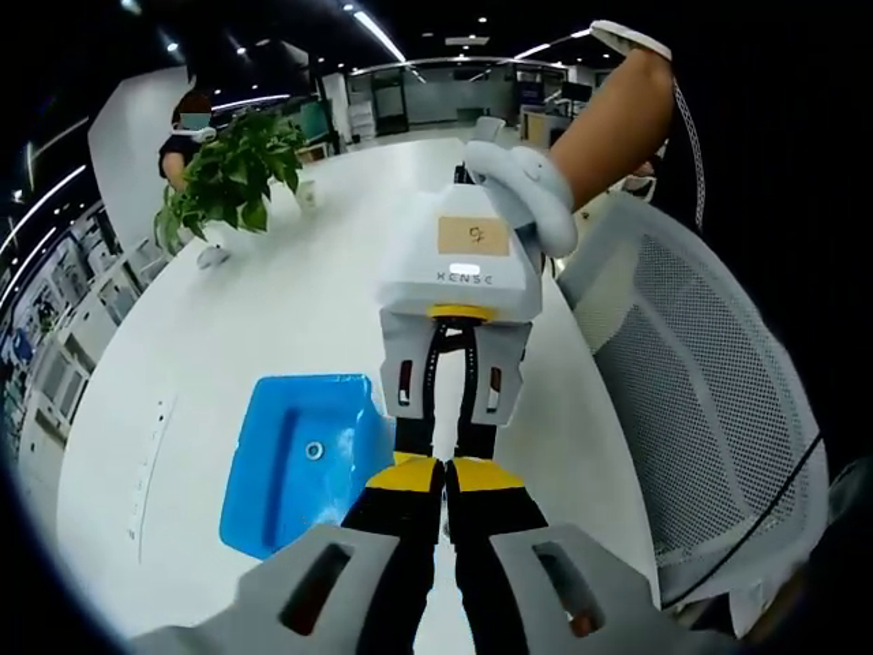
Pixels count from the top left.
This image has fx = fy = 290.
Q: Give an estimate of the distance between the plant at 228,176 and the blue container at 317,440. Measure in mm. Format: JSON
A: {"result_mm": 488}
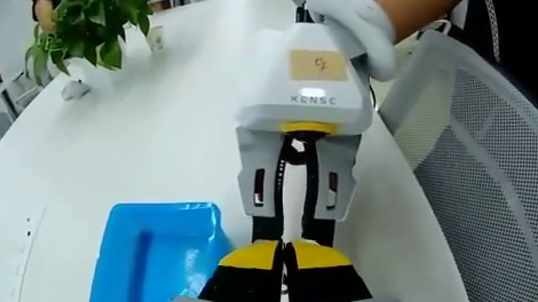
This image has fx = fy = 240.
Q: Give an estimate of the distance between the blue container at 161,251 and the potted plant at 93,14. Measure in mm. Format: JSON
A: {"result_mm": 475}
